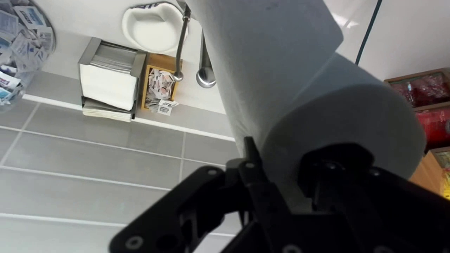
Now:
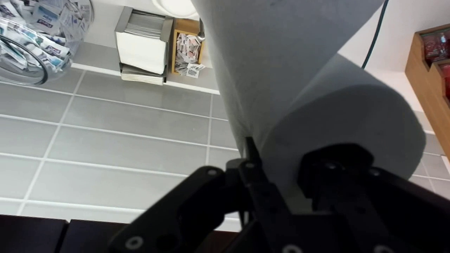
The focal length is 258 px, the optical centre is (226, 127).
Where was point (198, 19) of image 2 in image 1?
[173, 55]
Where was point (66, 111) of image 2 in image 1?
[10, 150]
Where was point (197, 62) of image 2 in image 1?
[170, 98]
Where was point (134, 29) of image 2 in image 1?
[102, 62]
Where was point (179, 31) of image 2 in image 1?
[152, 67]
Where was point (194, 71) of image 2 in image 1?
[167, 108]
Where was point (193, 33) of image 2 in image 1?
[168, 70]
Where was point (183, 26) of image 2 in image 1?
[157, 62]
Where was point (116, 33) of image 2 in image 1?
[80, 65]
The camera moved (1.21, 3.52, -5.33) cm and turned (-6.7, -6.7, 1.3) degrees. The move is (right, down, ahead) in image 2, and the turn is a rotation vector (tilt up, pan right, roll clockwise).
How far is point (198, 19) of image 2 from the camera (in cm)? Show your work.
Same point in image 1: (173, 55)
Lens distortion: small
Corrected for the turn = (173, 55) rotated by (6.7, 6.7, -1.3) degrees = (200, 24)
Shift in y = 24 − 19 = 5 px, too small to triangulate
Depth by eye ≈ 75.0 cm
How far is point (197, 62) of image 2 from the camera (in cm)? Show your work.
Same point in image 1: (170, 98)
Lens distortion: small
Corrected for the turn = (170, 98) rotated by (6.7, 6.7, -1.3) degrees = (199, 69)
Shift in y = 69 − 62 = 7 px, too small to triangulate
Depth by eye ≈ 80.7 cm
